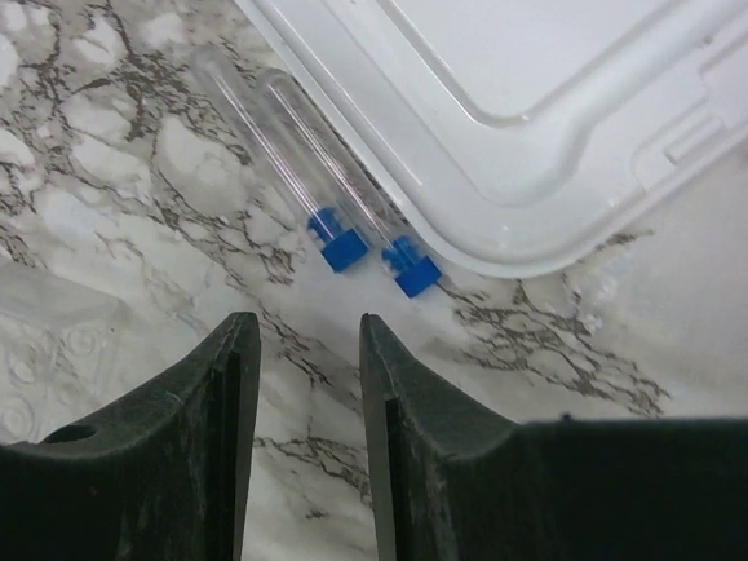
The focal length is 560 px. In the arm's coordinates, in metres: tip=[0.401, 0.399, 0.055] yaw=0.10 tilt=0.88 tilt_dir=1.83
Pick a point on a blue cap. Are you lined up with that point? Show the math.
Blue cap: pixel (345, 250)
Going straight down, the gripper lands at: (331, 311)
Error right in the picture ≈ 0.007 m
Error up in the picture ≈ 0.019 m
Picture right, in the arm's axes = (cos(yaw), sin(yaw)) = (cos(0.10), sin(0.10)) = (0.995, 0.100)
Picture up, in the arm's axes = (-sin(yaw), cos(yaw)) = (-0.100, 0.995)
Move = error right × picture right + error up × picture up = 0.007 × (0.995, 0.100) + 0.019 × (-0.100, 0.995) = (0.005, 0.020) m
Target = tip + move = (0.401, 0.399) + (0.005, 0.020) = (0.406, 0.419) m
Distance to move = √(0.005² + 0.020²) = 0.021 m
Lined up (within 0.02 m)? 0.021 ≥ 0.02, so no
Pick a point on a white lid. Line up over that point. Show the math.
White lid: pixel (535, 76)
Going straight down, the gripper lands at: (331, 311)
Error right in the picture ≈ 0.062 m
Error up in the picture ≈ 0.067 m
Picture right, in the arm's axes = (cos(yaw), sin(yaw)) = (cos(0.10), sin(0.10)) = (0.995, 0.100)
Picture up, in the arm's axes = (-sin(yaw), cos(yaw)) = (-0.100, 0.995)
Move = error right × picture right + error up × picture up = 0.062 × (0.995, 0.100) + 0.067 × (-0.100, 0.995) = (0.055, 0.073) m
Target = tip + move = (0.401, 0.399) + (0.055, 0.073) = (0.456, 0.472) m
Distance to move = √(0.055² + 0.073²) = 0.091 m
Lined up before the move (within 0.02 m)? 0.091 ≥ 0.02, so no
